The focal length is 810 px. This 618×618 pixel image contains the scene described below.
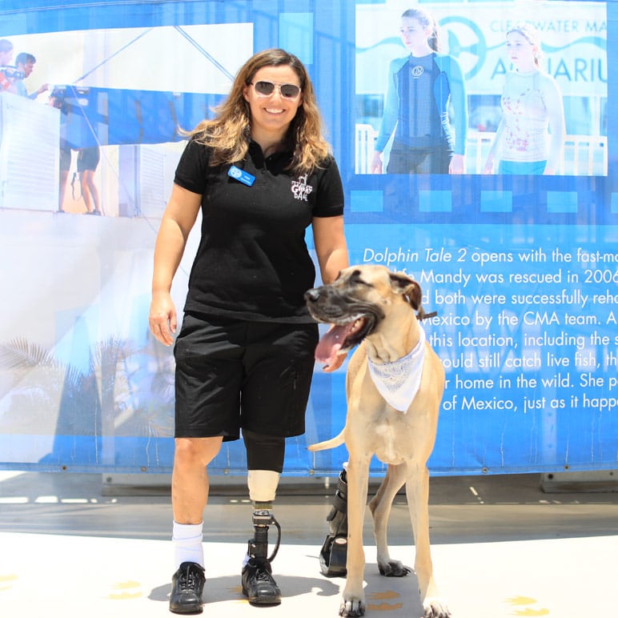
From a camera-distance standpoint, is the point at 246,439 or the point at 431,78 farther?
the point at 431,78

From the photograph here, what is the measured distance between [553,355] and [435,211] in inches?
39.3

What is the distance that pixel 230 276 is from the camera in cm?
316

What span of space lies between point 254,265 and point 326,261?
0.36m

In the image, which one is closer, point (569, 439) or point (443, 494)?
point (569, 439)

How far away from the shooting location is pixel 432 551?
4066 millimetres

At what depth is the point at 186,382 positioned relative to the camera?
3.18 metres

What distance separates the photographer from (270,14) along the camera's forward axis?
4.29 m

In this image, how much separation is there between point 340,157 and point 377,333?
163 centimetres

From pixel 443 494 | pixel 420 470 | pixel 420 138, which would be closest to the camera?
pixel 420 470

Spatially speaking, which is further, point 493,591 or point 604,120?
point 604,120

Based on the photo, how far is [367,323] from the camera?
2916 millimetres

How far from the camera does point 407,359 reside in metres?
2.98

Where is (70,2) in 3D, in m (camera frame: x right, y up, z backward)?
(-1.29, 1.66, -4.37)

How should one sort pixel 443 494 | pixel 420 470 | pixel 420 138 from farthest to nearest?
pixel 443 494 > pixel 420 138 > pixel 420 470

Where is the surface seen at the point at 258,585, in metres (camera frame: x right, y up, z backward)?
(-0.20, -1.11, -3.24)

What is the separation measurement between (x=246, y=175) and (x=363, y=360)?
2.90ft

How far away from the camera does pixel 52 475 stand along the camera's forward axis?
562 cm

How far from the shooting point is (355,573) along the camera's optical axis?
3.11m

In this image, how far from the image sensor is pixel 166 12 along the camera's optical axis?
14.2ft

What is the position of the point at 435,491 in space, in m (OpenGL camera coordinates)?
(0.83, -1.20, -5.30)

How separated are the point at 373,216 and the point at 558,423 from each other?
4.87 feet

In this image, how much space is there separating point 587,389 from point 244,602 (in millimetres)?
2174
